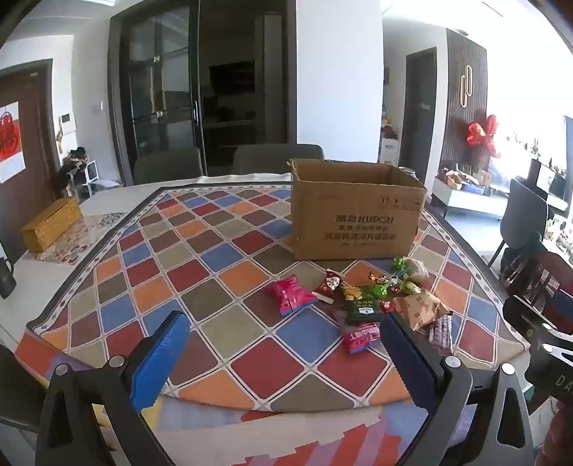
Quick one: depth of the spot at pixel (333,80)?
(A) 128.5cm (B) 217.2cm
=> A
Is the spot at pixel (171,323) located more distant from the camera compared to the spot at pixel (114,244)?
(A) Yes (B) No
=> B
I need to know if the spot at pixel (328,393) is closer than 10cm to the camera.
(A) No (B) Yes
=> A
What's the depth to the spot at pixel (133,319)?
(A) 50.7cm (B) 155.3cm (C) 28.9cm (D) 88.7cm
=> C
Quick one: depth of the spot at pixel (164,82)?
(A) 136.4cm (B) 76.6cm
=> A
